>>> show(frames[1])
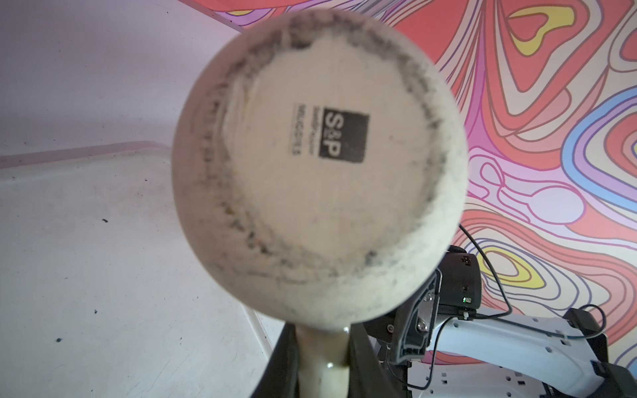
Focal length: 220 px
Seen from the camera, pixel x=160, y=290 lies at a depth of 0.242 m.
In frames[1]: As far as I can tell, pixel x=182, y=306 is 0.256 m from the camera.
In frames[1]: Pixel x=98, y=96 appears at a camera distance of 0.240 m.
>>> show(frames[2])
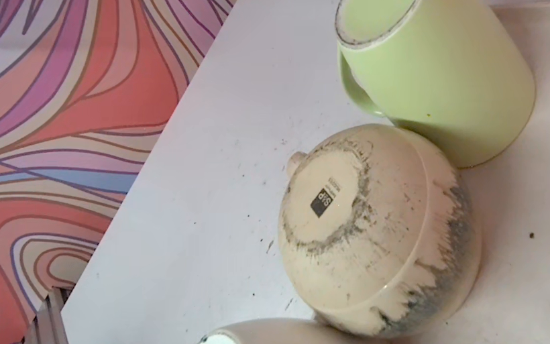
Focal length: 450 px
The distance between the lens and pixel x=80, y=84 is 0.660 m.
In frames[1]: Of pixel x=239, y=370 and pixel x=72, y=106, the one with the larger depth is pixel x=239, y=370.
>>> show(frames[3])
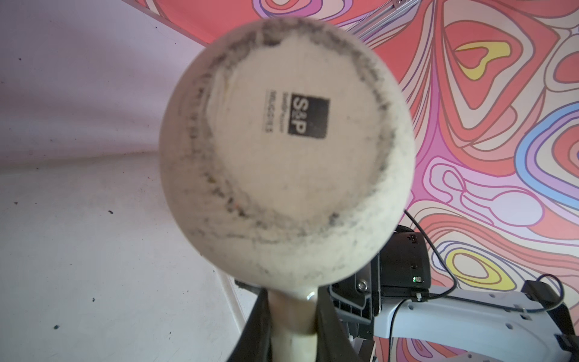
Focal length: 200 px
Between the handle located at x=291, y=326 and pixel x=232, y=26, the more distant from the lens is pixel x=232, y=26.
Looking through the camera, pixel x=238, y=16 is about 0.448 m away.
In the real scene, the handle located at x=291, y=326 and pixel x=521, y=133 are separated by 0.706 m, point to point.
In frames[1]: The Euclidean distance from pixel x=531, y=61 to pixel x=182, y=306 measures 0.763 m.
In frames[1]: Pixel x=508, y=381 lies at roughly 0.312 m from the camera.
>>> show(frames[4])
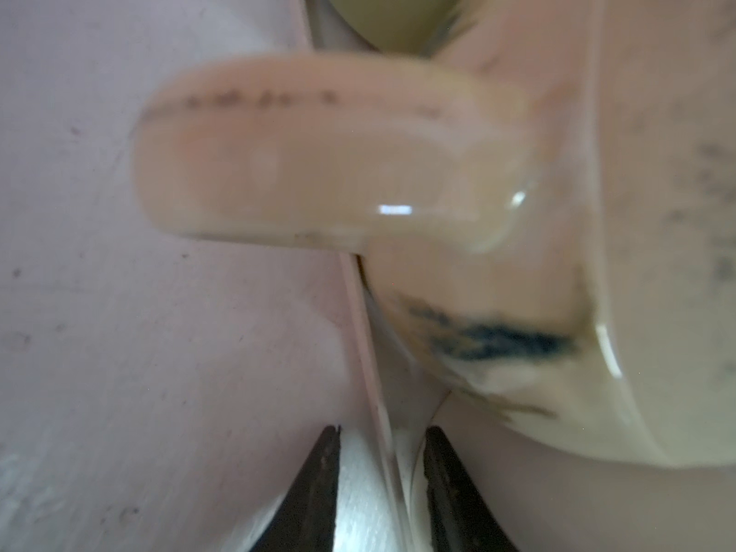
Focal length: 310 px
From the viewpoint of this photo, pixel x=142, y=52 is 0.076 m away.
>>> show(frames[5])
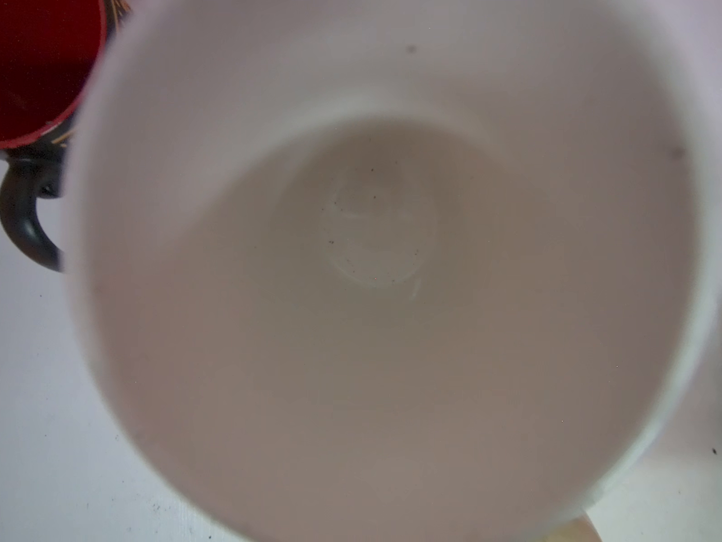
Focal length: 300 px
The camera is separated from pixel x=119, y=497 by 0.248 m.
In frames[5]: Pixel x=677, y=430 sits 0.255 m from the camera.
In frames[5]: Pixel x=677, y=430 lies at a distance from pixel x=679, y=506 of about 0.059 m.
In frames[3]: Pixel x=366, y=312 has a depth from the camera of 0.159 m.
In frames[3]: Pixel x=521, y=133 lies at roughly 0.483 m from the camera.
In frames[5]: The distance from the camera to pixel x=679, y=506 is 0.255 m.
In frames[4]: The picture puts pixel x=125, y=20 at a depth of 0.074 m.
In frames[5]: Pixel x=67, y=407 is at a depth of 0.246 m.
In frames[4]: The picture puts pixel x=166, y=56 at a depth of 0.078 m.
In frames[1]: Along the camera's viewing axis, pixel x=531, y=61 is 0.481 m out.
